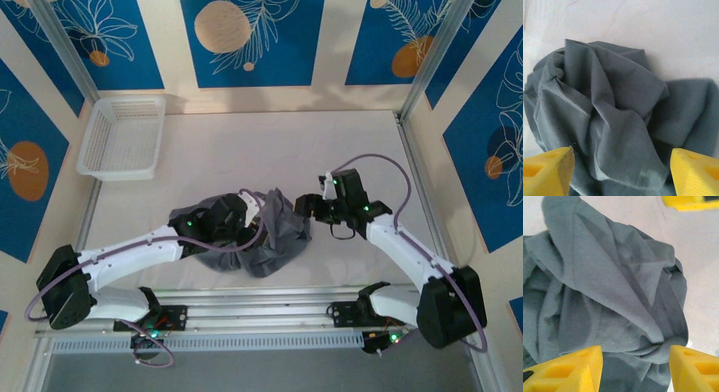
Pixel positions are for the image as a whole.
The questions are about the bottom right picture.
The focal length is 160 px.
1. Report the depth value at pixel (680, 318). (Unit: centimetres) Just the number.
19.0
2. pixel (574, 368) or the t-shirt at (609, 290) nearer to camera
pixel (574, 368)
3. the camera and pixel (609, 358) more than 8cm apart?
yes
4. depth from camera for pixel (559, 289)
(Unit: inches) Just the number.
6.2
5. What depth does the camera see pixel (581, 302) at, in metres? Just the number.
0.152
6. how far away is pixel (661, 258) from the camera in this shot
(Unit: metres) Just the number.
0.168
